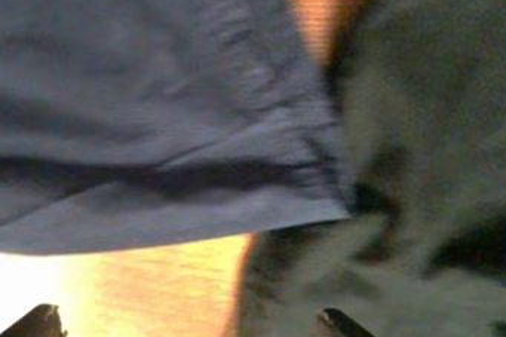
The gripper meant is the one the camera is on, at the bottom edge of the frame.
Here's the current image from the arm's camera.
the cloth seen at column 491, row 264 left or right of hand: right
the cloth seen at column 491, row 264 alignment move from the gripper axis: 0.135 meters to the right, 0.061 meters down
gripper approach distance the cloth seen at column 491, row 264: 0.101 meters
